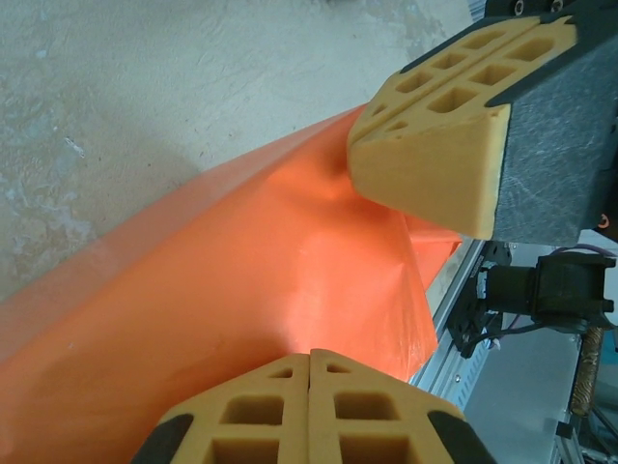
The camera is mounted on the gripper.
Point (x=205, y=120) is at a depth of 247 millimetres.
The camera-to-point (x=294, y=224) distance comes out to 91 millimetres.
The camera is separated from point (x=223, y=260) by 83 millimetres.
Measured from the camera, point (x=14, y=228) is 178 millimetres away.
